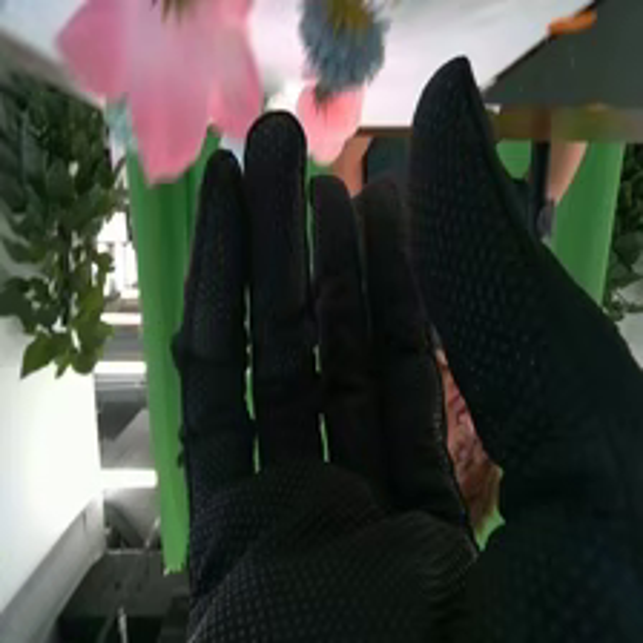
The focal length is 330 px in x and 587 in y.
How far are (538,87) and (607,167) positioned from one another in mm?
1443

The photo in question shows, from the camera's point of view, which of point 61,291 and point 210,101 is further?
point 61,291

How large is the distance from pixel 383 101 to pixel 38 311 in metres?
2.78

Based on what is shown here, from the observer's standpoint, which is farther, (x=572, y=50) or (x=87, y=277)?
(x=87, y=277)

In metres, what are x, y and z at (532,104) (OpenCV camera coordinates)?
(0.168, -0.098, 0.260)

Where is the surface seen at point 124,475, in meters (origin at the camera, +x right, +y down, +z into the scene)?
(-2.100, 0.922, 3.386)

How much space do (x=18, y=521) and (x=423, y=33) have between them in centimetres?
299.9

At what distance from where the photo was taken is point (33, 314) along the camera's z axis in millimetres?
2166

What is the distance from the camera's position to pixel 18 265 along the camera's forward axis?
2.10 metres

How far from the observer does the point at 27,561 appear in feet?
7.31

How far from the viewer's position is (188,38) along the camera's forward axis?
132mm

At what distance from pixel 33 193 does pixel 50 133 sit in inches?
10.48

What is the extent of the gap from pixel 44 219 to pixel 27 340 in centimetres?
48.1

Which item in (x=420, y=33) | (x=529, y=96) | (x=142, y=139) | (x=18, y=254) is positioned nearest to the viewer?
(x=142, y=139)

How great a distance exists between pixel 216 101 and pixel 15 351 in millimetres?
2785

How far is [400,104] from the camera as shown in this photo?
275 mm

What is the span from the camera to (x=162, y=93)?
0.13m

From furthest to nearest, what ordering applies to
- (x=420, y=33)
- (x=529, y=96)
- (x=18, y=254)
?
(x=18, y=254) > (x=529, y=96) > (x=420, y=33)

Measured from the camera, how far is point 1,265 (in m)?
2.01

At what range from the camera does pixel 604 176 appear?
1.28 metres

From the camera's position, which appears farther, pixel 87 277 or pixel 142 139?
pixel 87 277

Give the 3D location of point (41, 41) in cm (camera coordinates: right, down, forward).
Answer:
(-16.7, -9.2, 19.0)

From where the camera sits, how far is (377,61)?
5.39 inches
